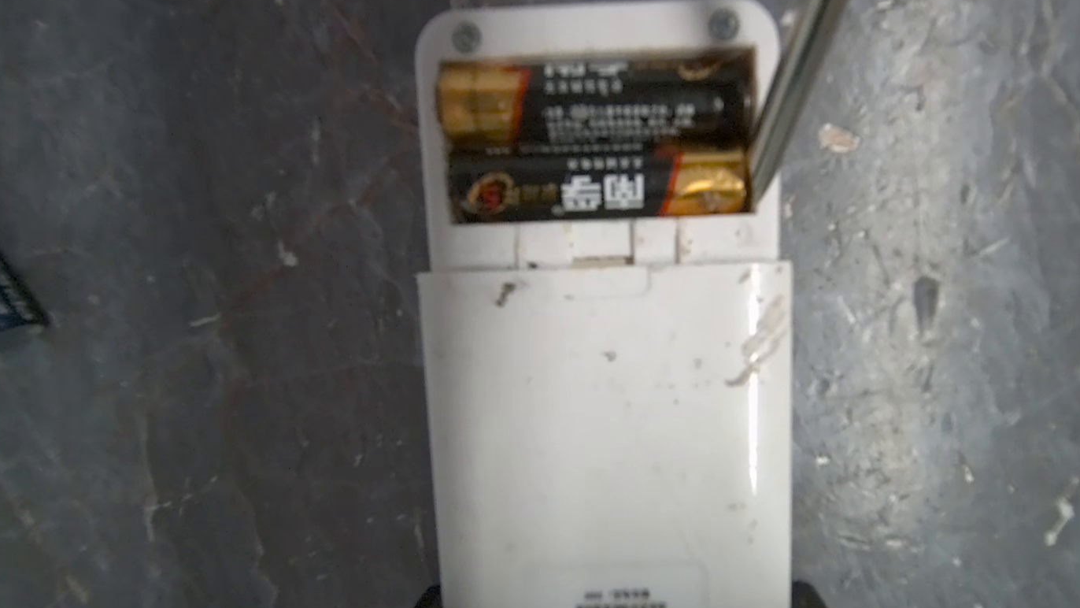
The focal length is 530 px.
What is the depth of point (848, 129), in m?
0.087
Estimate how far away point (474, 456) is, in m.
0.079
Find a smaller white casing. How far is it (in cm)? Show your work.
Location: (607, 332)
Endpoints: (428, 406), (790, 401)
Apparent size = √((790 - 428)² + (406 - 401)²) = 362 px
Physical size ≈ 5.4 cm
Distance = focal length · physical size / apparent size = 530 · 5.4 / 362 = 7.9 cm
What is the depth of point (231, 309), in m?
0.096
